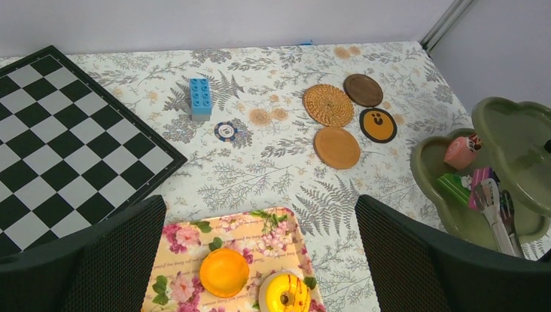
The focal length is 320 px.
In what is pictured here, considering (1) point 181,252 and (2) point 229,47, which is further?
(2) point 229,47

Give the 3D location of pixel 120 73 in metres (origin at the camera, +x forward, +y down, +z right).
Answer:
(0.567, -0.147, -0.276)

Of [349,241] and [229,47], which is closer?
[349,241]

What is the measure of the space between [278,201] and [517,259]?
1.478ft

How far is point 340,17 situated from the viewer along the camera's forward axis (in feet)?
2.33

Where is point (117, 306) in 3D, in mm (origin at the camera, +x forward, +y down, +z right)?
(98, 47, -49)

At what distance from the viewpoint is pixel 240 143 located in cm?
55.8

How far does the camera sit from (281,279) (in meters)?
0.43

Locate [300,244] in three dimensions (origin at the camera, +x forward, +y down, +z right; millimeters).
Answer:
(480, 131, 37)

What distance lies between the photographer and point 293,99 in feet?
2.10

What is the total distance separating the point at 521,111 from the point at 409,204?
0.25m

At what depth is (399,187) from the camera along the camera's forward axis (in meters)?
0.60

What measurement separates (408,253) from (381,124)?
60.1 cm

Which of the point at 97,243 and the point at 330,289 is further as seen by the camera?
the point at 330,289

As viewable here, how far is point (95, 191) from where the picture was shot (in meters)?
0.43

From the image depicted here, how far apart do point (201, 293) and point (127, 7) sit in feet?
1.51

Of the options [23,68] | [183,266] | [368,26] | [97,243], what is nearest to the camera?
[97,243]

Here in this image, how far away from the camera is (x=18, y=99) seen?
473 mm

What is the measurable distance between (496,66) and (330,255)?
0.61 m

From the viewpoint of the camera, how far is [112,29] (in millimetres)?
549

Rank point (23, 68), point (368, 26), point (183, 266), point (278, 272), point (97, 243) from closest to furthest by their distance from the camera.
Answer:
1. point (97, 243)
2. point (183, 266)
3. point (278, 272)
4. point (23, 68)
5. point (368, 26)

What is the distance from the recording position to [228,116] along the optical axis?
0.58 metres

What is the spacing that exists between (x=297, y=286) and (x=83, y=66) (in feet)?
1.67
